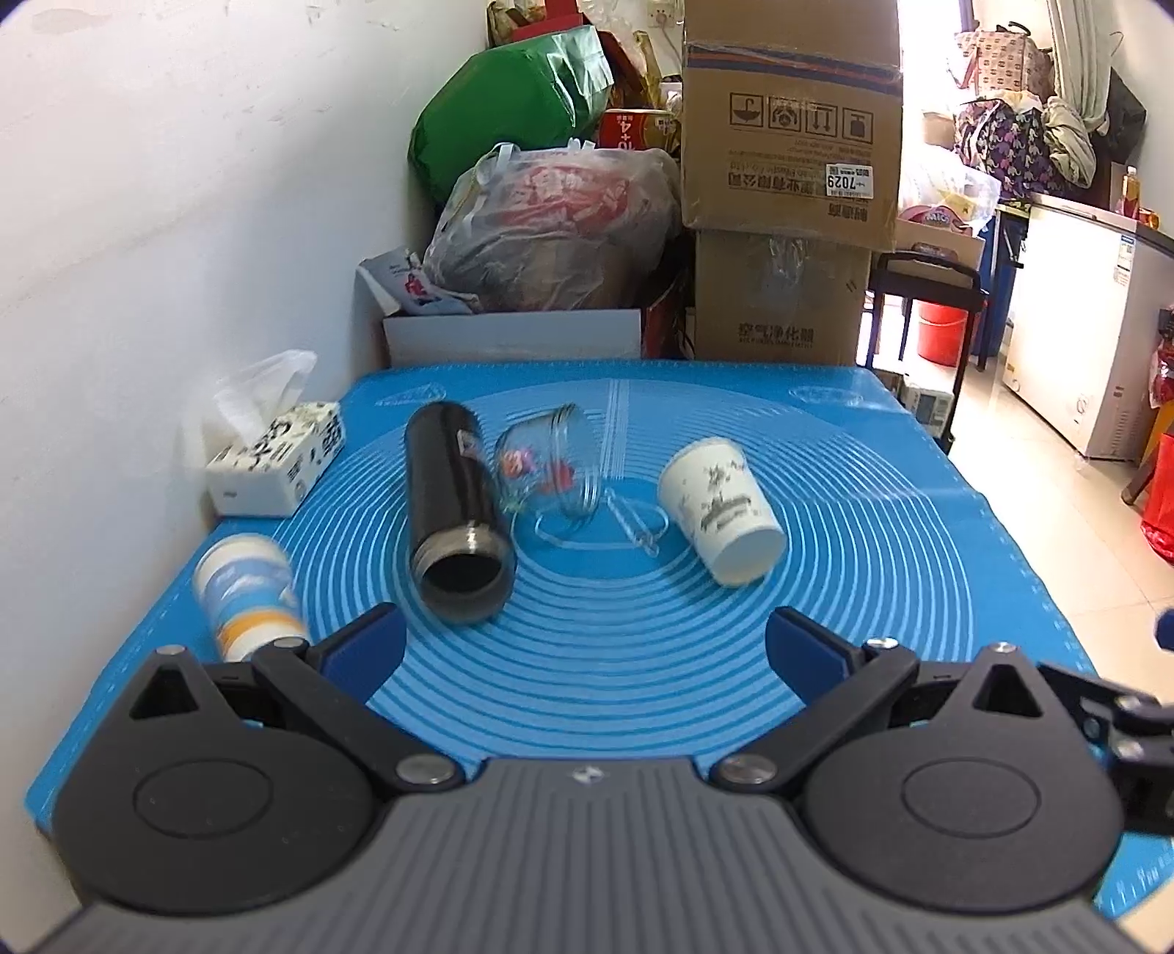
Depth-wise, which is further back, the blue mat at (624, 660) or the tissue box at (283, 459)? The tissue box.
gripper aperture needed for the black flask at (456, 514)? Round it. Roughly 6cm.
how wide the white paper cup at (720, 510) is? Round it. Roughly 6cm.
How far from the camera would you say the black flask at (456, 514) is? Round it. Roughly 31cm.
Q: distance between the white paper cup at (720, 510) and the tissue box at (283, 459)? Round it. Roughly 34cm.
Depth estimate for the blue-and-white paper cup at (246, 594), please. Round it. Roughly 26cm.
